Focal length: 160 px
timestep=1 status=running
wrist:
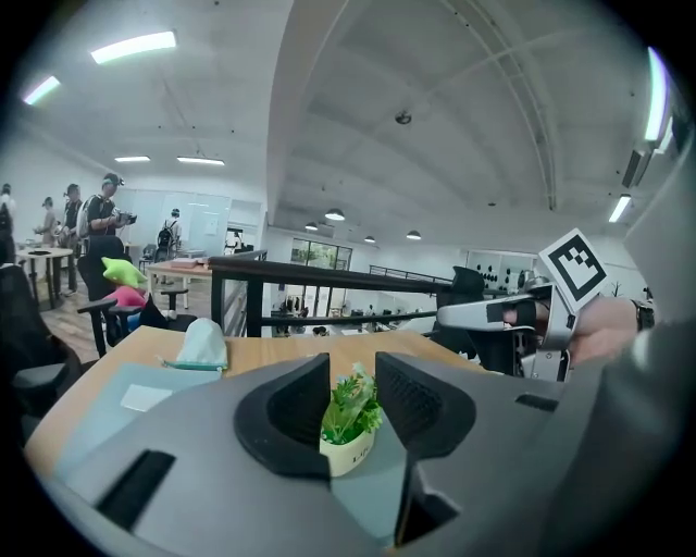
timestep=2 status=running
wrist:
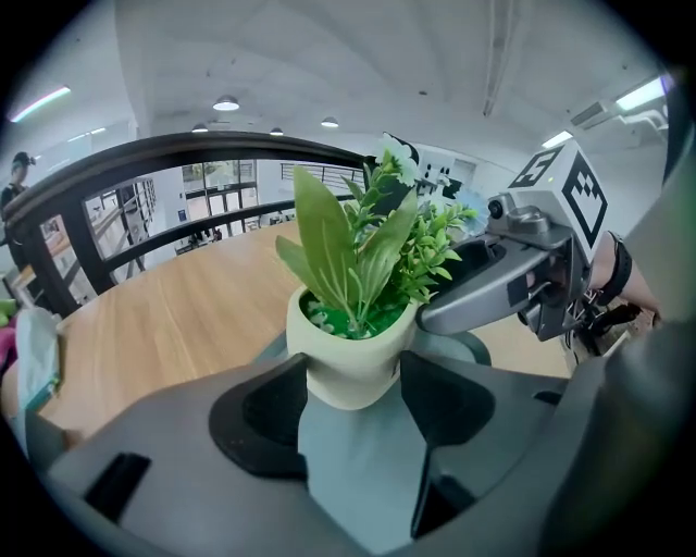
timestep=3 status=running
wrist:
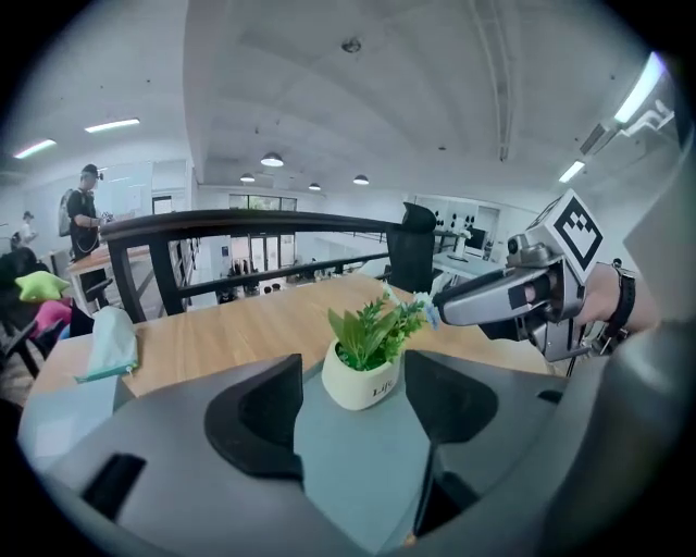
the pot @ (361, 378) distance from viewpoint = 0.20 metres
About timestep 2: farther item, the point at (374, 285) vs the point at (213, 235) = The point at (213, 235)
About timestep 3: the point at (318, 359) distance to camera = 0.29 metres
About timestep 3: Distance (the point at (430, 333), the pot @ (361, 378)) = 0.29 metres
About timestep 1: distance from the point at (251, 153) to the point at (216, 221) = 1.98 metres
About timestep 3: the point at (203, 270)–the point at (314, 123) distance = 4.14 metres
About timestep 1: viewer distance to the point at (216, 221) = 3.58 metres
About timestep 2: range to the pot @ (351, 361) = 0.08 metres
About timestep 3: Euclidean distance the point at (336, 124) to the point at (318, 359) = 4.97 metres
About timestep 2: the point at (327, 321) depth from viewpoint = 0.09 metres
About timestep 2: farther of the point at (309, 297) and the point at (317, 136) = The point at (317, 136)
